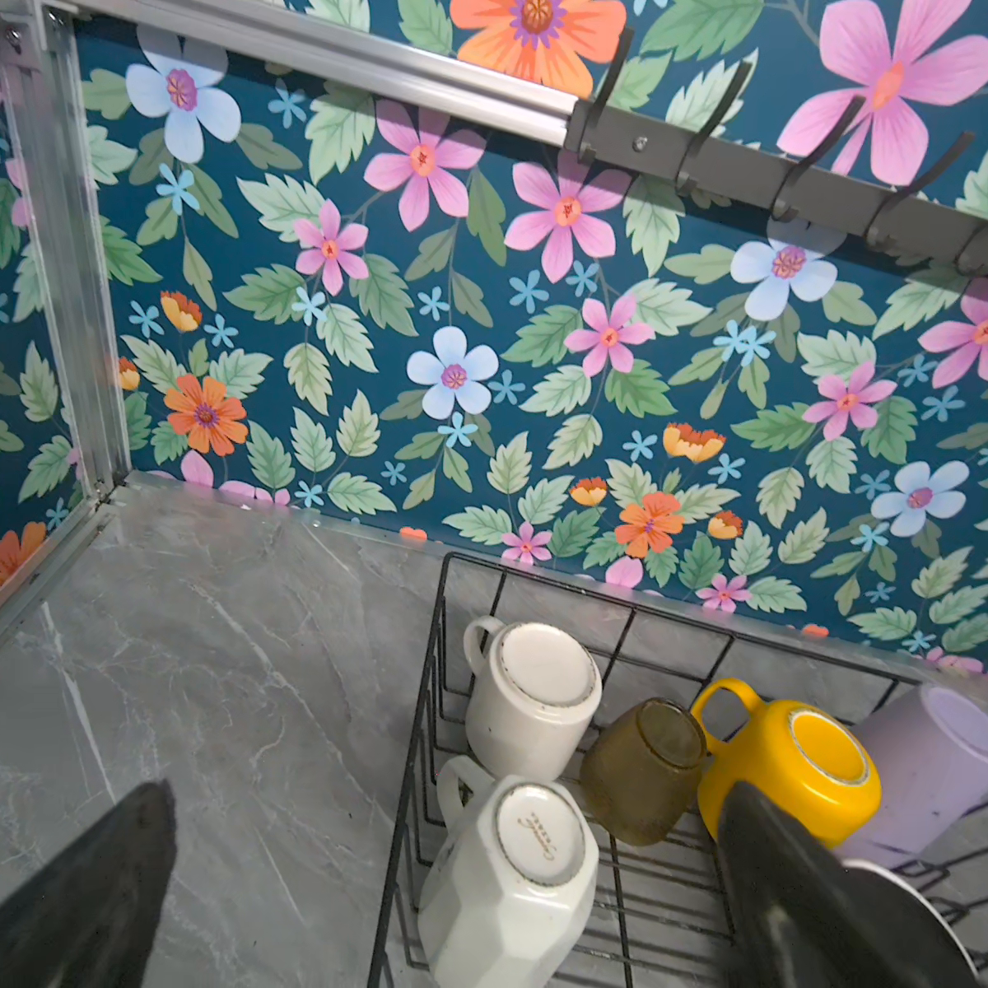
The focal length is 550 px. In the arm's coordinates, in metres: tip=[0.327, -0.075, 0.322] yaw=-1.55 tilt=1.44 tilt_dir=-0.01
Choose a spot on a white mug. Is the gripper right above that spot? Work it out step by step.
White mug: pixel (510, 882)
Going straight down, the gripper lands: below the picture
Offset right in the picture ≈ 0.072 m
Offset up in the picture ≈ 0.068 m
Picture right, in the arm's axes = (cos(yaw), sin(yaw)) = (cos(-1.55), sin(-1.55)) = (0.021, -1.000)
Picture up, in the arm's axes = (-sin(yaw), cos(yaw)) = (1.000, 0.021)
Move = offset right · picture right + offset up · picture up = 0.072 · (0.021, -1.000) + 0.068 · (1.000, 0.021) = (0.070, -0.071) m
Goal = tip + move = (0.327, -0.075) + (0.070, -0.071) = (0.397, -0.146) m
Distance to move = √(0.070² + (-0.071)²) = 0.100 m
Lined up (within 0.02 m)? 0.100 ≥ 0.02, so no
